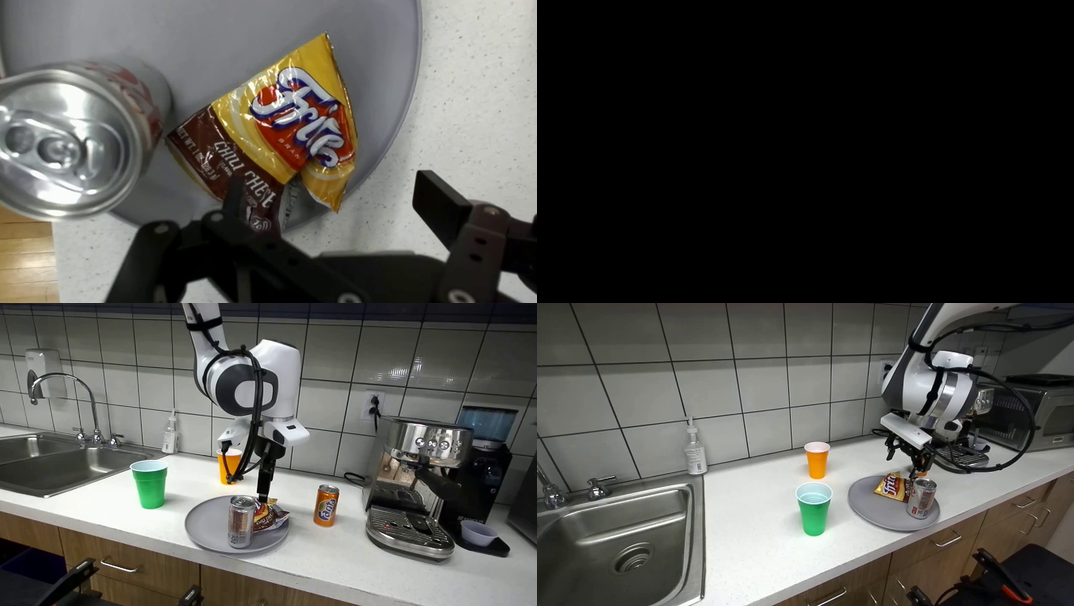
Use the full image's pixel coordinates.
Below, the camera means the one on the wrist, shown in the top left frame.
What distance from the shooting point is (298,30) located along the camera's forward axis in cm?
21.6

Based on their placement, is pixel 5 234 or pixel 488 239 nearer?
pixel 488 239

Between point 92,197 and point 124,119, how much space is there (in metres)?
0.030

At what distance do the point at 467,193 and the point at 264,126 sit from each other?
0.227 meters

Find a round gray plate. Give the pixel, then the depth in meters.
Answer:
(200, 36), 0.203 meters

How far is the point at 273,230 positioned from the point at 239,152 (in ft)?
0.184

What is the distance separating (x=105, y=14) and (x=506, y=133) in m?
0.344

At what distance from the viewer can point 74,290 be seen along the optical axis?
23.8cm

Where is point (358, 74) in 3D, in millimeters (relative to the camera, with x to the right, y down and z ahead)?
(68, -58, 235)

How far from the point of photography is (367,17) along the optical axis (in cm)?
22.3

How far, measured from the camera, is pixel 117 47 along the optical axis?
19.4cm

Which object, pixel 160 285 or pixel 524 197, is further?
pixel 524 197

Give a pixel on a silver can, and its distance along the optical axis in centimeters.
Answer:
(58, 148), 10.6 centimeters

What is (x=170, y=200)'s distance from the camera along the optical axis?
0.229 m

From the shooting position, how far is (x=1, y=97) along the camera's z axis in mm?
99

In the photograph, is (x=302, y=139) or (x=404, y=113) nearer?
(x=302, y=139)

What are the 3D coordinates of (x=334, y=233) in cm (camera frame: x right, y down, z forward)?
(5.9, 7.3, 28.1)

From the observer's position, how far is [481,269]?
77 millimetres

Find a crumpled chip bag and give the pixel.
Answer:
(273, 139)

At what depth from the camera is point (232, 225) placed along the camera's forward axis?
4.17 inches
